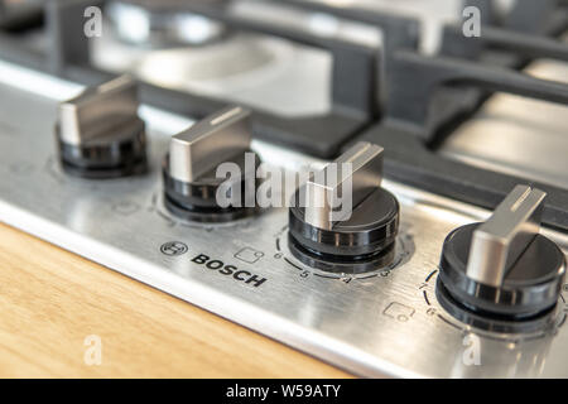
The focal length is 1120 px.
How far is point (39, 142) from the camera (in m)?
0.47
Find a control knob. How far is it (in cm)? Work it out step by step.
Position in the image: (345, 219)
Edges: (327, 270), (369, 143)
Size in pixels = sqrt((369 - 327)**2 + (270 - 143)**2) = 134 px
Actual size ~ 4.6 cm
Depth = focal length * actual size / size in pixels = 1120 * 4.6 / 134 = 38.4 cm
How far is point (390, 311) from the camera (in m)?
0.37
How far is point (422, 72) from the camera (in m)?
0.45
